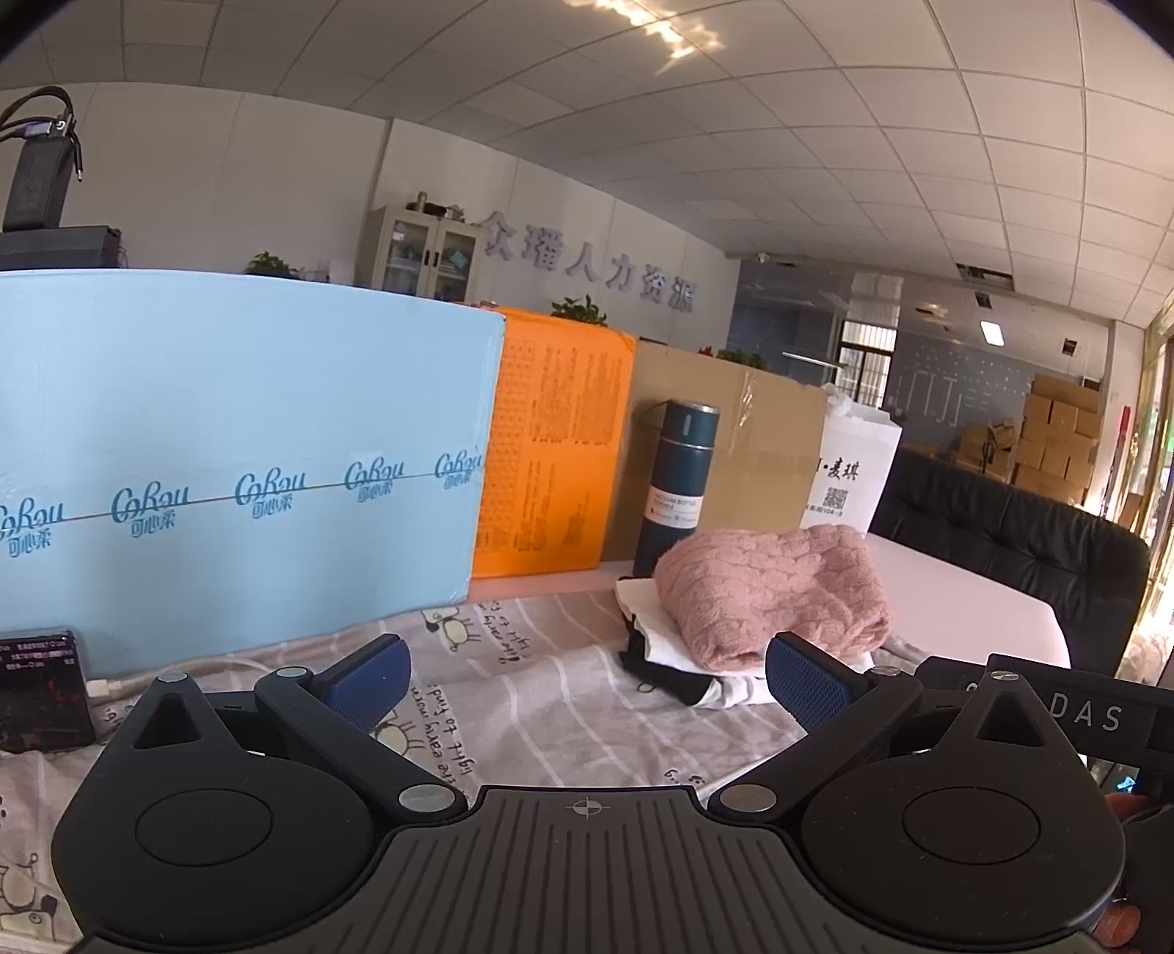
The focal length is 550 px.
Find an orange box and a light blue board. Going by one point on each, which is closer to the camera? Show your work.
Orange box: at (564, 379), depth ≈ 57.1 cm
Light blue board: at (148, 389), depth ≈ 23.1 cm
Comparison: 23.1 < 57.1
Closer to the camera: light blue board
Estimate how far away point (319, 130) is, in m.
2.886
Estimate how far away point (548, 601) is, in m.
0.544
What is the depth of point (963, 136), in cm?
186.7
